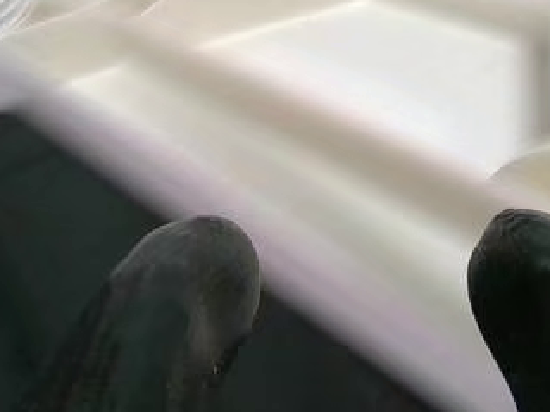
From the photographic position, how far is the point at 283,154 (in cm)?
25.5

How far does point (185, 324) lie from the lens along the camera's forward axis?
0.07 m

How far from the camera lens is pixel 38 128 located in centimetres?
31.0

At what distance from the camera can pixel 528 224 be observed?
0.09 metres

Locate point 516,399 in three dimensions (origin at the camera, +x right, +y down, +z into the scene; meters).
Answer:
(0.028, 0.023, 0.082)

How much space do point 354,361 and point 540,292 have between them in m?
0.13

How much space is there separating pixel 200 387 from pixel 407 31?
0.24 metres

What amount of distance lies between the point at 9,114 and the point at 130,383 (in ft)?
0.94

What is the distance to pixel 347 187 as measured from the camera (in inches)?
9.25

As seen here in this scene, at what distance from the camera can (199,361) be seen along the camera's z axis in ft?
0.23

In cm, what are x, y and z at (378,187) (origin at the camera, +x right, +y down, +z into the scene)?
(3.4, -0.6, 23.2)

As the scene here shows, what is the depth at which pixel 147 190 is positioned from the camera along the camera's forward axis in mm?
263

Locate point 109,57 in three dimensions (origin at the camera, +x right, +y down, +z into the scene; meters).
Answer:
(-0.076, -0.068, 0.327)

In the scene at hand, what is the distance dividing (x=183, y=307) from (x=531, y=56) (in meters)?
0.23

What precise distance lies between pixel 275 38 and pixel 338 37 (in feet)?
0.09

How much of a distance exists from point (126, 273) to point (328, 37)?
240 mm

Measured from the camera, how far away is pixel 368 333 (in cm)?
19.8

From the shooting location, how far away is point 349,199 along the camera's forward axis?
23.1 centimetres
